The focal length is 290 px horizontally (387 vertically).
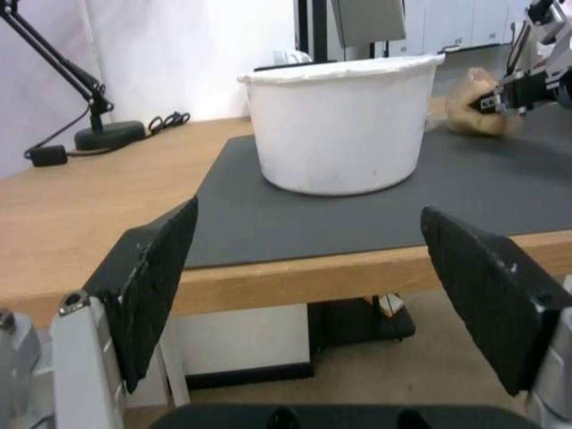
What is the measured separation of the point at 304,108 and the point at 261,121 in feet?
0.19

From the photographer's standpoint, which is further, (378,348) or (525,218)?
(378,348)

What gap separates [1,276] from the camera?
9.28 inches

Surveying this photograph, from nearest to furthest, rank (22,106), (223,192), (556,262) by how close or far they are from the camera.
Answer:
(556,262) → (223,192) → (22,106)

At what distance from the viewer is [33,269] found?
241mm

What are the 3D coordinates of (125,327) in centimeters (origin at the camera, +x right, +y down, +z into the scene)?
(-4.4, 2.3, 7.8)

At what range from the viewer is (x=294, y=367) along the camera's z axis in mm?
1105

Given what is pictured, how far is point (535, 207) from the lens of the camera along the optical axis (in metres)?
0.25

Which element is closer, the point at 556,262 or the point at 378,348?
the point at 556,262

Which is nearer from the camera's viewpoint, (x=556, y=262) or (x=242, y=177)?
(x=556, y=262)

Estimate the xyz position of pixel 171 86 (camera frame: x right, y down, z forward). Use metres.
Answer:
(-0.312, -0.265, 0.788)

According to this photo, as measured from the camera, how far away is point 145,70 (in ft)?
2.54

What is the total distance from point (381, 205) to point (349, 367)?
98.5 cm

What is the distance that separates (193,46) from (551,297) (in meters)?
0.84

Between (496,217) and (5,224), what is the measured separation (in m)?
0.50

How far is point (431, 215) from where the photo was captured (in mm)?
122

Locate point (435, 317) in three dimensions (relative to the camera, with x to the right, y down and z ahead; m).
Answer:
(0.679, 0.347, 1.296)

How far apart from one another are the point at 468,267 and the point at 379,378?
1122 mm

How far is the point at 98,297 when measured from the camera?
0.254 feet

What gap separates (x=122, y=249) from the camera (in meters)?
0.09

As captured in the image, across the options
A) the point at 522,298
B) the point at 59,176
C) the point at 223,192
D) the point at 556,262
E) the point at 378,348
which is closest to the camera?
the point at 522,298

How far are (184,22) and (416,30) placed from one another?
99.81 inches

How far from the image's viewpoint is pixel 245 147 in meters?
0.50
